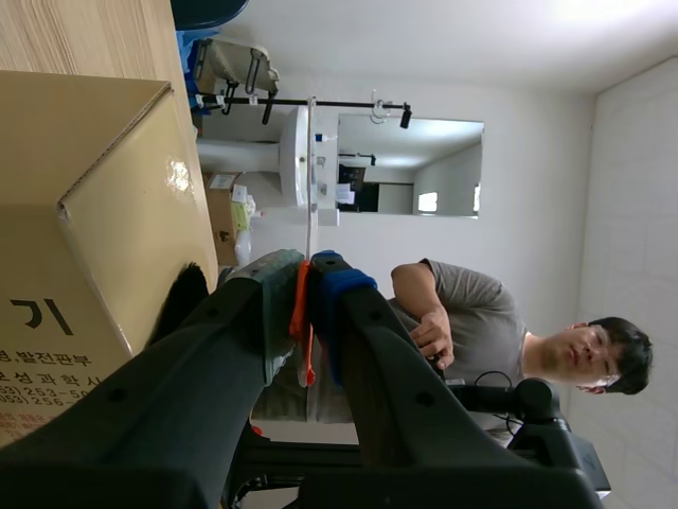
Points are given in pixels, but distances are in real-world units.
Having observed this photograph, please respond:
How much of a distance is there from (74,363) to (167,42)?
365mm

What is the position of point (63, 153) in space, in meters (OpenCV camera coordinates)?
(-0.093, -0.033, 0.135)

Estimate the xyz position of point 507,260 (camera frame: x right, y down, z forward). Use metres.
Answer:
(0.982, 0.051, 2.497)

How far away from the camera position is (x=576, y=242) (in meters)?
2.465

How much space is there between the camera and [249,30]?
187.8 cm

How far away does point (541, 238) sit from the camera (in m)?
2.471

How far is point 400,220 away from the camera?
2.509 metres

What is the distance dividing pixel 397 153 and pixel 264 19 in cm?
127.8

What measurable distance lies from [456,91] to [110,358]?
254.0cm

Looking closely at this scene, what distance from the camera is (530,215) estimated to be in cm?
246.1

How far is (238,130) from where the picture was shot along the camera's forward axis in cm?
238.7

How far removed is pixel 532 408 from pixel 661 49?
5.969 feet

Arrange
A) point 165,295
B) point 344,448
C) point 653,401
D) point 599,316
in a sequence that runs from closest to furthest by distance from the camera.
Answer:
point 165,295 < point 344,448 < point 653,401 < point 599,316

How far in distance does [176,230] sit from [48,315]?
0.235 feet

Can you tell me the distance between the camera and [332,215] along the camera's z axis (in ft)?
7.414

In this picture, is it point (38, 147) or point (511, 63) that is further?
point (511, 63)

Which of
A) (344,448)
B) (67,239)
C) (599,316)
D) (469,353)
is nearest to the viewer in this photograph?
(67,239)

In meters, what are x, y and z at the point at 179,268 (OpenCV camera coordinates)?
(-0.084, 0.009, 0.211)

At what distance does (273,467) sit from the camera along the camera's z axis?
0.809 m

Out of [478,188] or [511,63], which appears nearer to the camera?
[511,63]

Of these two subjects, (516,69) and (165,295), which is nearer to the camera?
(165,295)

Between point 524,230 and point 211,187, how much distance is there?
180.0 cm

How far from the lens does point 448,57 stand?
2.041 m
